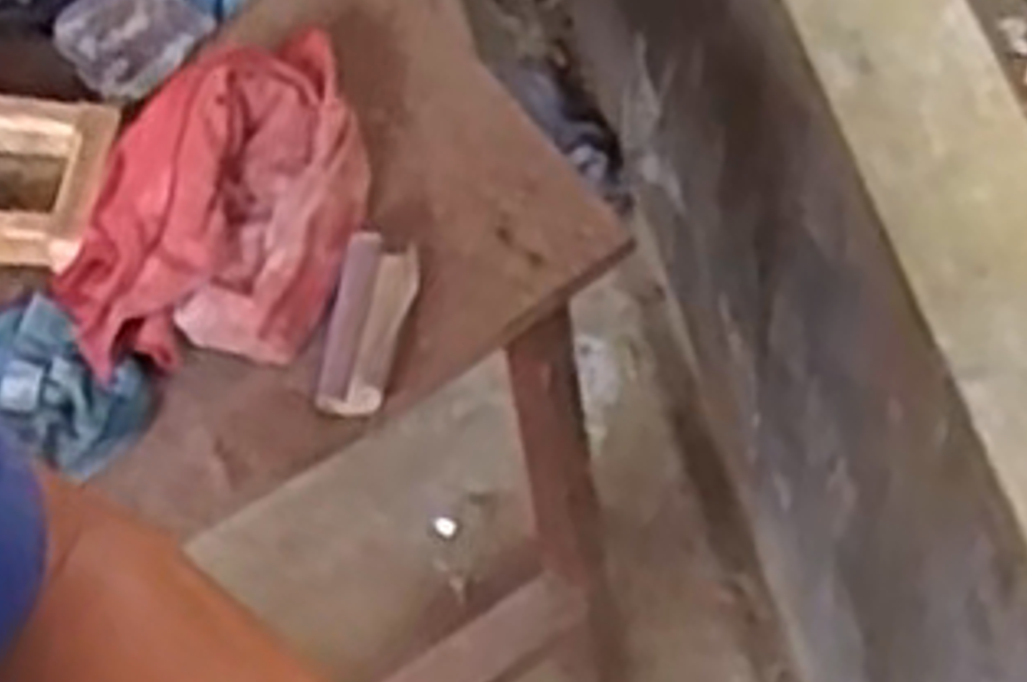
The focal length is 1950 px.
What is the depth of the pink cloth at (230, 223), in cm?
109.2
